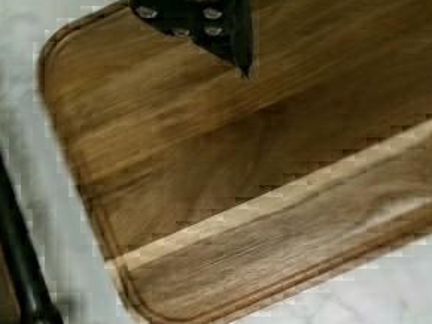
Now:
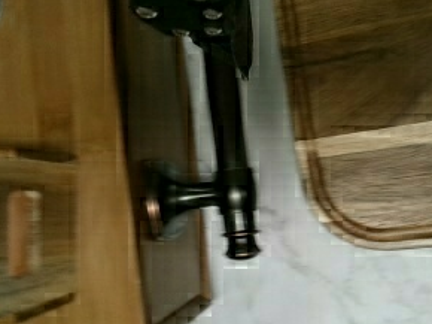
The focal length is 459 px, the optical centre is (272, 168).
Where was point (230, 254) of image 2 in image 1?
out of view
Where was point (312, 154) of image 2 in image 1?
[122, 269]
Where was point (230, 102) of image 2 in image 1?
[21, 252]
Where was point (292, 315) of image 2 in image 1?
out of view
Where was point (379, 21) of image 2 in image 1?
[152, 149]
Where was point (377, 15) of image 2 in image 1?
[149, 144]
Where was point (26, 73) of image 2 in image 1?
out of view
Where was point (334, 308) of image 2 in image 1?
out of view
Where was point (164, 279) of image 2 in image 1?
out of view
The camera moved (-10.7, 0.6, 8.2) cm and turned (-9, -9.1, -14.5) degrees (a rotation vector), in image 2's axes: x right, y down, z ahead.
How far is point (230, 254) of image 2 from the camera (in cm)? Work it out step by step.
Same point in image 1: out of view, so can't triangulate
Depth by eye: about 28.9 cm
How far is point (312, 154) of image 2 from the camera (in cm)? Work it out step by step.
Same point in image 1: (122, 269)
Lens distortion: small
Without the rotation = (122, 269) rotated by (9, 9.1, 14.5) degrees = (190, 164)
Parallax in x = 190 - 312 = -122 px
Pixels from centre = 190 - 272 = -82 px
Depth = (focal length * move right - pixels from centre * move ahead) / parallax = (459 * (-10.7) - (-82) * 8.2) / (-122) = (-4911.3 - (-672.4)) / (-122) = -4238.9 / (-122) = 34.7 cm
